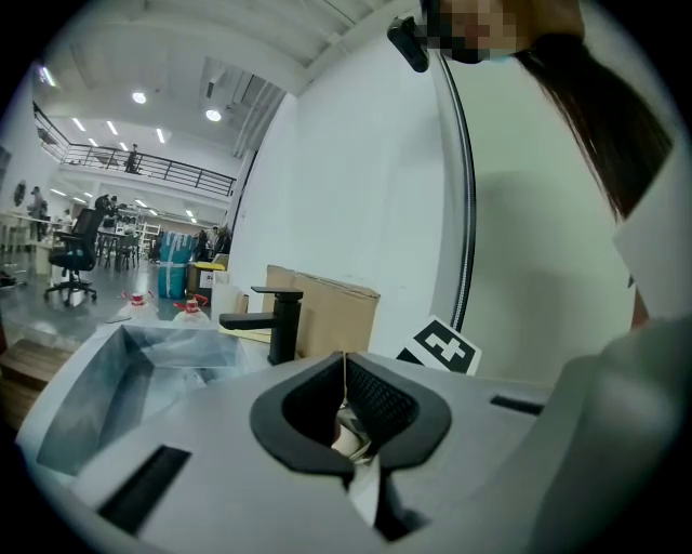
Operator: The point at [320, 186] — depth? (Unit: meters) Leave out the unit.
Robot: 0.505
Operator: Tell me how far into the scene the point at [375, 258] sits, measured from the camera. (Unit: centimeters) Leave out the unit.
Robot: 30.5
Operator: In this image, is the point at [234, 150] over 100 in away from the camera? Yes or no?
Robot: Yes.
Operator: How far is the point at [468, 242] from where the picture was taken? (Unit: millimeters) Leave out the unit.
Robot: 360
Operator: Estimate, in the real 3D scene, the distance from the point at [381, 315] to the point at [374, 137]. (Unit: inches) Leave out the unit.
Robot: 16.7
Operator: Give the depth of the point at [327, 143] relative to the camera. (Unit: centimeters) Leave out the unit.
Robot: 52.6
